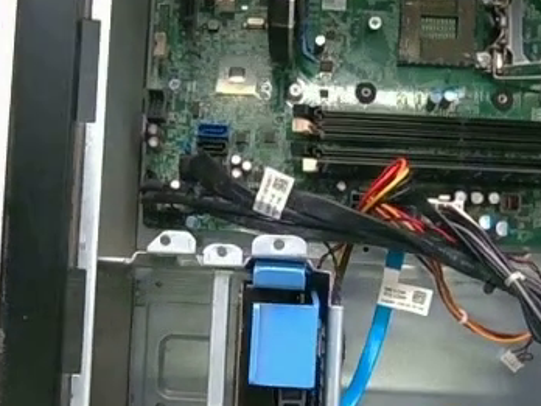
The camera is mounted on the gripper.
the camera and the surface at (479, 120) more than 70 cm apart? Write 1 for yes and 0 for no. 0
the camera and the surface at (10, 218) more than 9.9 cm apart? Write 1 for yes and 0 for no. 1
the camera and the surface at (450, 243) more than 40 cm apart? Write 1 for yes and 0 for no. 0
the camera and the surface at (178, 313) more than 70 cm apart? Write 1 for yes and 0 for no. 0
the camera and the surface at (70, 119) more than 42 cm apart? Write 1 for yes and 0 for no. 0
the camera and the surface at (293, 304) more than 40 cm apart? Write 1 for yes and 0 for no. 0
From where this photo was taken, how far away is the surface at (171, 139)? A rough figure will do. 34 cm
